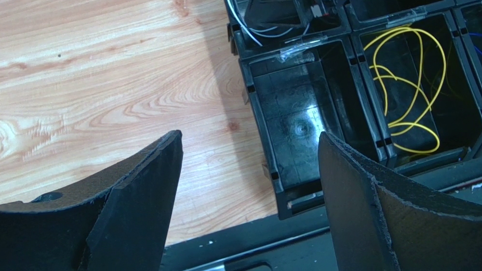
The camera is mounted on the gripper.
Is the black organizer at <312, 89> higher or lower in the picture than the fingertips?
Higher.

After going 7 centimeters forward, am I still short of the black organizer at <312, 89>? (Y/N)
Y.

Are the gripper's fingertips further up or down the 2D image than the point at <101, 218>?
Up.

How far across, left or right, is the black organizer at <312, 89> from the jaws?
Right: 7.6 centimeters.

